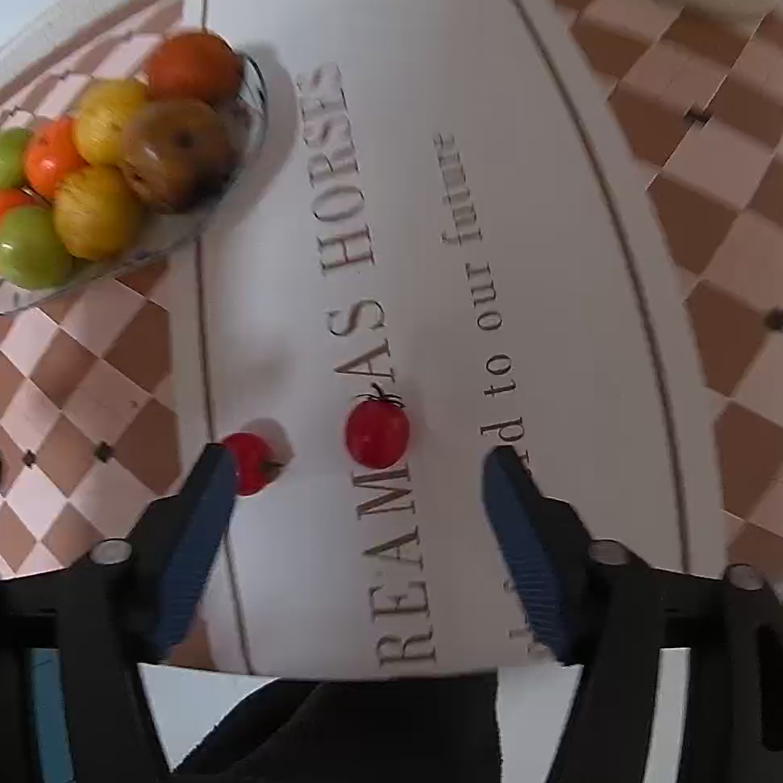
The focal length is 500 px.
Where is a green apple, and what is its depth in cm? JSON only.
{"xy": [31, 256], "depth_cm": 25.4}
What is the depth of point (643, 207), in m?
0.213
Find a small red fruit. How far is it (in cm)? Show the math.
Location: (376, 435)
Edges: (359, 463), (398, 396)
Size in the image = sqrt((398 - 359)^2 + (463 - 396)^2) = 78 px
Actual size: about 3.4 cm
Distance from the camera = focal length * actual size / size in the image = 500 * 3.4 / 78 = 21.8 cm
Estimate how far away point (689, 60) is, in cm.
21.8
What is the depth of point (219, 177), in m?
0.244
